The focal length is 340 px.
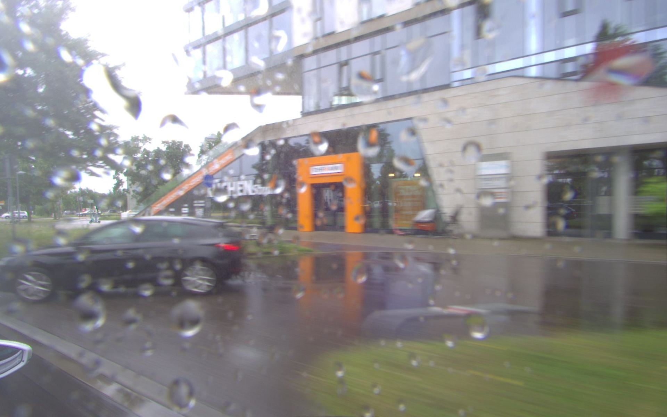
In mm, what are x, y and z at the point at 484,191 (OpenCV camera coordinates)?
(6257, -910, 14139)

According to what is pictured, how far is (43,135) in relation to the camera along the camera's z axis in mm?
11296

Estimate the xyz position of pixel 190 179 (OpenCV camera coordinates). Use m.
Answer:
(-11.24, -2.64, 26.70)

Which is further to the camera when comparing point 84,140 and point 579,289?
point 84,140

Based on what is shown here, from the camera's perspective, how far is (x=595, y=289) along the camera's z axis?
6.57 metres

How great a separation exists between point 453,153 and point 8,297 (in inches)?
597

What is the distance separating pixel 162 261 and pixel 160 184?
70.5 meters

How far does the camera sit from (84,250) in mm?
5946

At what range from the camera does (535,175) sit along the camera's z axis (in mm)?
13785

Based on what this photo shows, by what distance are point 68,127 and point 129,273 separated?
1175cm

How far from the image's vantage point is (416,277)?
7756mm

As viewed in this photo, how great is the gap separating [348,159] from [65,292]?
13558 mm

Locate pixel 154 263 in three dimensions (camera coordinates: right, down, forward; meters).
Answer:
(-3.16, 0.83, 6.01)

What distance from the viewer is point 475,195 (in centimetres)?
1500

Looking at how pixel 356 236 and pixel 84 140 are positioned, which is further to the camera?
pixel 356 236

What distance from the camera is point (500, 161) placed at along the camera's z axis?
13779 mm

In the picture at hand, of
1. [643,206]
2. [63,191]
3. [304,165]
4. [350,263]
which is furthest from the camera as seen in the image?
[63,191]

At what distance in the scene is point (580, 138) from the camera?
42.5ft

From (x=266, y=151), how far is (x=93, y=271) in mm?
32624

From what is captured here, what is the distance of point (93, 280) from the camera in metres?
5.92

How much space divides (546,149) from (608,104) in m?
11.7

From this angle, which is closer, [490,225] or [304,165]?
[490,225]

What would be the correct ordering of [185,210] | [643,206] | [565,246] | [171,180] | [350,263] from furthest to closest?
[171,180] → [185,210] → [350,263] → [643,206] → [565,246]
